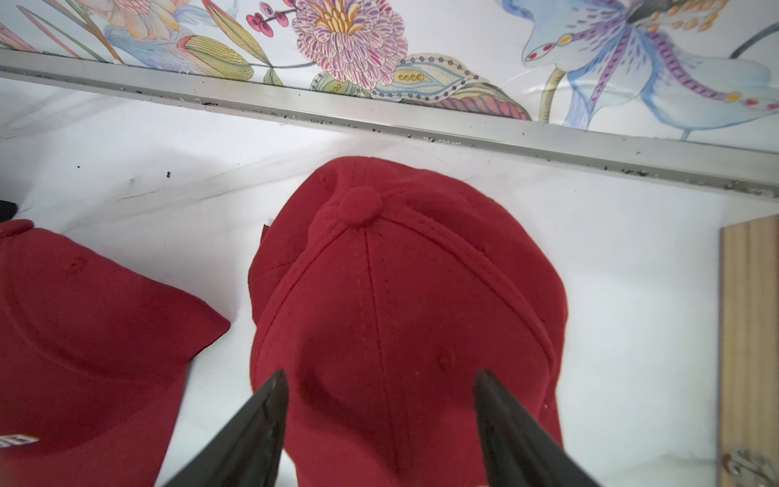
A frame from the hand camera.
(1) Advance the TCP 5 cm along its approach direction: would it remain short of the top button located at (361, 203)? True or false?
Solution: False
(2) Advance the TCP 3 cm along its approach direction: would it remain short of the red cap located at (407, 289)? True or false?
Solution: False
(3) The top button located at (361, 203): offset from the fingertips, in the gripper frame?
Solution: Left by 0.8 cm, up by 5.2 cm, forward by 3.1 cm
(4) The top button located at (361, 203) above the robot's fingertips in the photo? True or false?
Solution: True
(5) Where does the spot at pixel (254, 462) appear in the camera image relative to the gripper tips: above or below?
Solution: Below
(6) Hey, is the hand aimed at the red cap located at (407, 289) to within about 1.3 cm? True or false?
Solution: False
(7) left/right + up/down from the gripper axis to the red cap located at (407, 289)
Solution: Right by 0.9 cm, up by 2.8 cm
